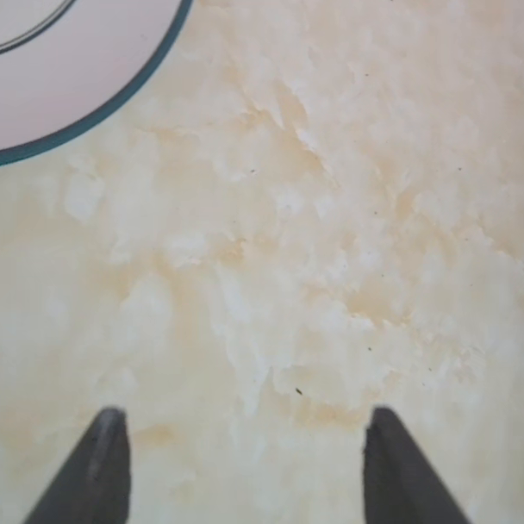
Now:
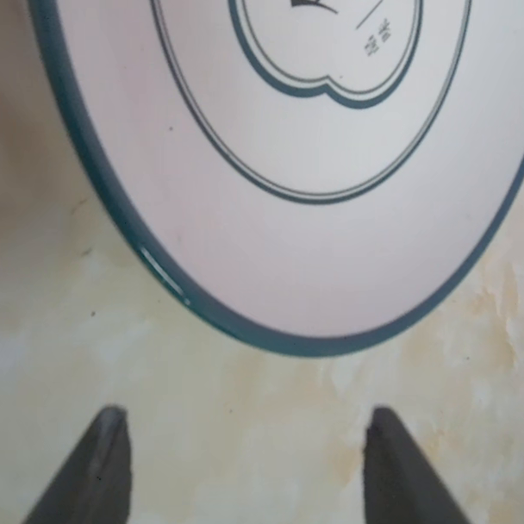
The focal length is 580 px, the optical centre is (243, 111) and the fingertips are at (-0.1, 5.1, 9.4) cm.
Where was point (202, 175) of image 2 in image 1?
out of view
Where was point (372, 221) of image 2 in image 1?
[40, 64]
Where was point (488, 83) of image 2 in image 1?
out of view
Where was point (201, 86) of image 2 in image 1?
out of view
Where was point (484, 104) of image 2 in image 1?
out of view
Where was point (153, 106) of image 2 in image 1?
out of view
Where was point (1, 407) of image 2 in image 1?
out of view
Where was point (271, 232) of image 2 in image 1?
out of view
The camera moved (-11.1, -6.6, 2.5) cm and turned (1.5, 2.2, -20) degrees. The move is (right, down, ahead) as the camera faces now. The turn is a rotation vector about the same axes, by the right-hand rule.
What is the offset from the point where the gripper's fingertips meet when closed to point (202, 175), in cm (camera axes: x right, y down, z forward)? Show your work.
In image 1: out of view, so can't triangulate
Depth by eye: about 13.4 cm
Right of the camera = (x - centre x) * depth / focal length = (202 - 243) * 13.4 / 580 = -0.9 cm
Down from the camera = (y - centre y) * depth / focal length = (175 - 111) * 13.4 / 580 = 1.5 cm
Offset = (right, down, depth) - fingertips = (-0.9, 1.5, 13.4) - (-0.1, 5.1, 9.4) = (-0.8, -3.6, 4.0) cm
Would the fingertips close on that exact spot? no
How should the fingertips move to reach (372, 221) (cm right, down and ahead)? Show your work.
In image 1: (40, 64)
Lens distortion: small
Corrected for the turn = (40, 64) rotated by (-1.5, -2.2, 20) degrees = (42, 7)
Shift in x = 42 - 372 = -330 px
Pixels from centre = 42 - 243 = -201 px
Depth = (focal length * move right - pixels from centre * move ahead) / shift = (580 * (-11.1) - (-201) * 2.5) / (-330) = (-6438 - (-502.5)) / (-330) = -5935.5 / (-330) = 18.0 cm
Right of the camera: about 4.0 cm
Down from the camera: about 3.2 cm
Offset = (right, down, depth) - fingertips = (4.0, 3.2, 18.0) - (-0.1, 5.1, 9.4) = (4.1, -1.9, 8.6) cm
Would the fingertips close on that exact spot? no
